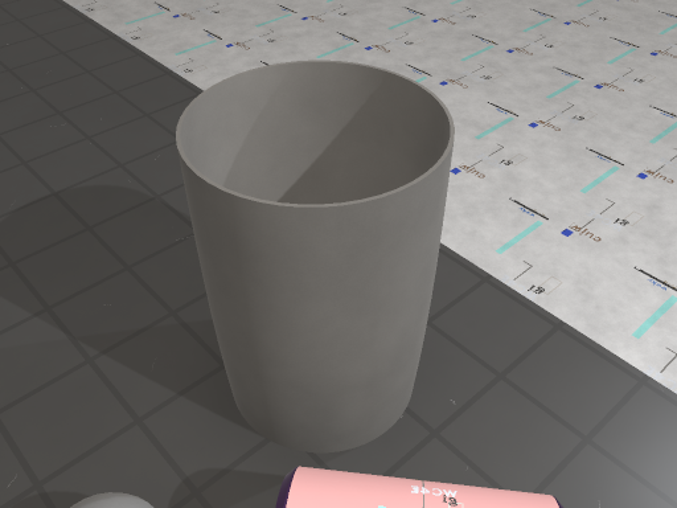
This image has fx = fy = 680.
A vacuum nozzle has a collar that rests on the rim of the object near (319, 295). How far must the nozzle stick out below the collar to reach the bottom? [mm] 168
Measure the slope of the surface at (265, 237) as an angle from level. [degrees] 90
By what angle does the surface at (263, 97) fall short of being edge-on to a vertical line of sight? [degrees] 0
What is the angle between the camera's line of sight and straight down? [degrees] 48
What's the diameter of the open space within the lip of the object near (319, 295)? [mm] 117
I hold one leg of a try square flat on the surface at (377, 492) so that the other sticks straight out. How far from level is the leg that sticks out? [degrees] 67
